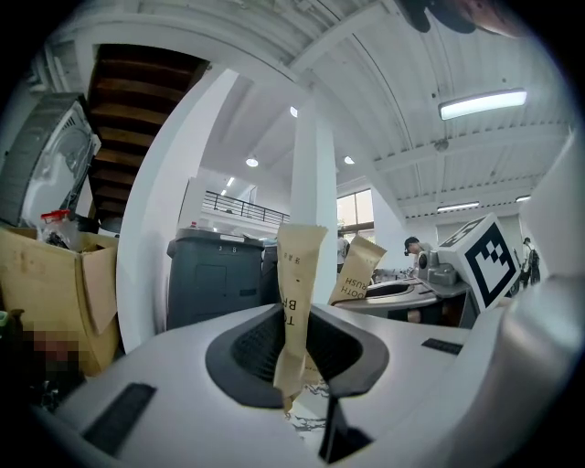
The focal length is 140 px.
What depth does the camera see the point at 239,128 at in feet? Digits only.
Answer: 11.8
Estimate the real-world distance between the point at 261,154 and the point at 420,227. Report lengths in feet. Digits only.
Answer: 21.2
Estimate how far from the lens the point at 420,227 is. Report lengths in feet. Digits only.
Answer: 12.7
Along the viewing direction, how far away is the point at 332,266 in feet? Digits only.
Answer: 2.5
